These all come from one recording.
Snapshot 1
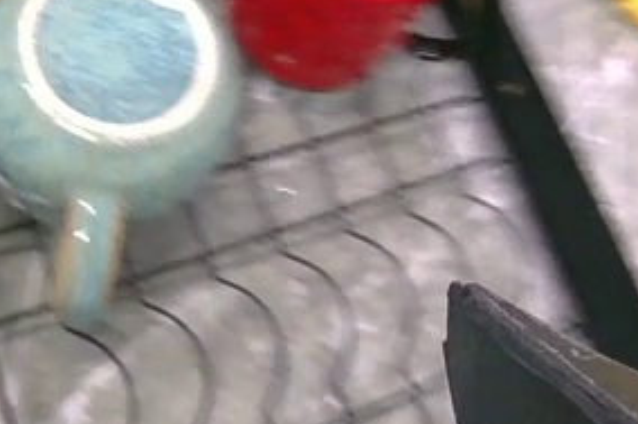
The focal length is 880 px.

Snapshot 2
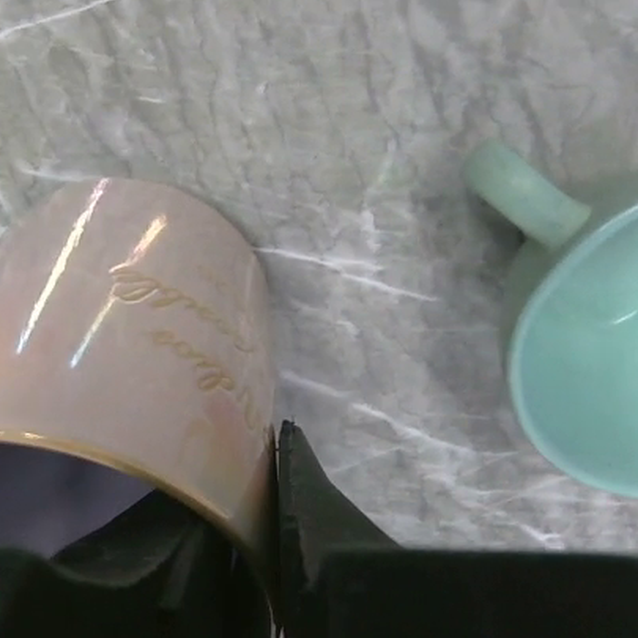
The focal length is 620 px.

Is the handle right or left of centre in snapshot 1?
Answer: Left.
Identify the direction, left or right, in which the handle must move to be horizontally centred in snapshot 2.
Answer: Left.
